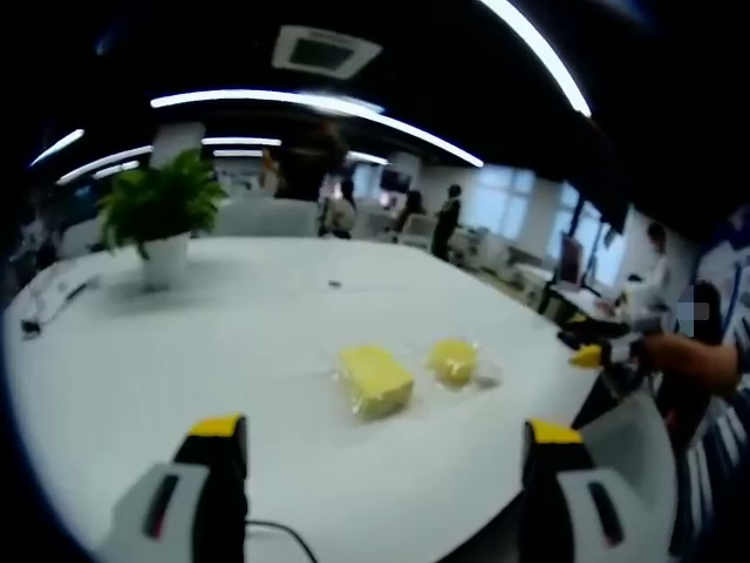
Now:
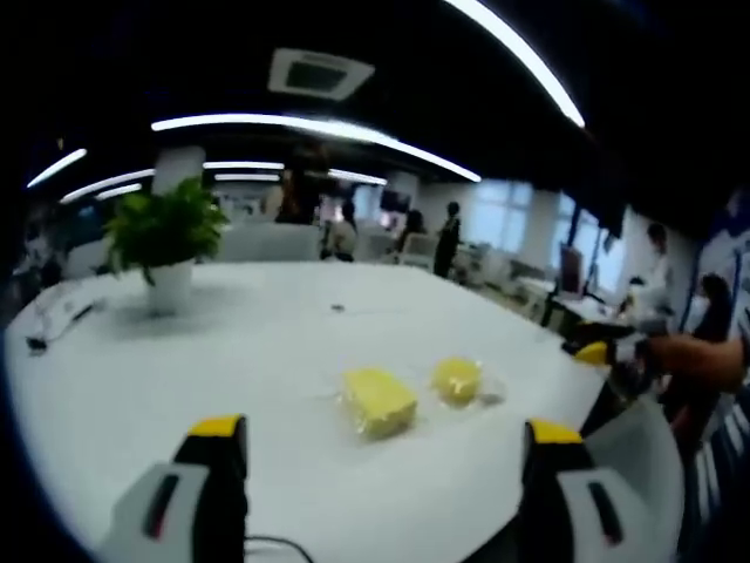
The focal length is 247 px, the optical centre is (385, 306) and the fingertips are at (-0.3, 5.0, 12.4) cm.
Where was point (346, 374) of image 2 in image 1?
[343, 352]
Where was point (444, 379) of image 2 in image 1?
[441, 360]
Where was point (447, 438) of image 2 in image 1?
[443, 419]
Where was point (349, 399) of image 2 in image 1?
[346, 376]
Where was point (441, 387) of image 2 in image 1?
[438, 368]
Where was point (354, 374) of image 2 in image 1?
[351, 352]
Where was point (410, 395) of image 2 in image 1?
[407, 375]
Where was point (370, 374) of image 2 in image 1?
[368, 352]
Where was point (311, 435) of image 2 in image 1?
[306, 414]
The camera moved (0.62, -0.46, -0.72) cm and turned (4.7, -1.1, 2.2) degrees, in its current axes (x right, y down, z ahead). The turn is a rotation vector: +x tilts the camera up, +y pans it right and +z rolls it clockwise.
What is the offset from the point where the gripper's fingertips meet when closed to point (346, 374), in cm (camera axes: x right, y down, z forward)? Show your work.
In image 1: (343, 352)
Lens distortion: small
Corrected for the turn = (343, 352) rotated by (-4.7, 1.1, -2.2) degrees = (349, 375)
Shift in x = 349 - 346 = 3 px, too small to triangulate
Depth ≈ 32.2 cm
Right of the camera ≈ -5.2 cm
Down from the camera ≈ 9.2 cm
Offset = (right, down, depth) - fingertips = (-5.2, 9.2, 32.2) - (-0.3, 5.0, 12.4) = (-4.9, 4.2, 19.8) cm
Between the fingers? no
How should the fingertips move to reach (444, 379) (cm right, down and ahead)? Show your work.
In image 1: (441, 360)
Lens distortion: small
Corrected for the turn = (441, 360) rotated by (-4.7, 1.1, -2.2) degrees = (450, 380)
Shift in x = 450 - 444 = 6 px, too small to triangulate
Depth ≈ 35.9 cm
Right of the camera ≈ 9.2 cm
Down from the camera ≈ 11.2 cm
Offset = (right, down, depth) - fingertips = (9.2, 11.2, 35.9) - (-0.3, 5.0, 12.4) = (9.5, 6.2, 23.5) cm
Between the fingers? no
